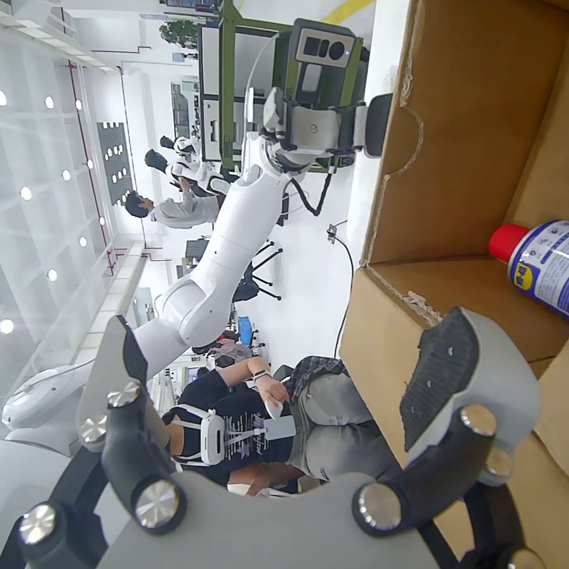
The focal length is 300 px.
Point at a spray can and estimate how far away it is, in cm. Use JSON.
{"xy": [561, 263], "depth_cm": 19.2}
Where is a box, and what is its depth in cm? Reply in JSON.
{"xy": [518, 89], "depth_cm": 23.8}
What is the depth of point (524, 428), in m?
0.070
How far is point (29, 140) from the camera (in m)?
4.219
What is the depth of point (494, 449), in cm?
7.1
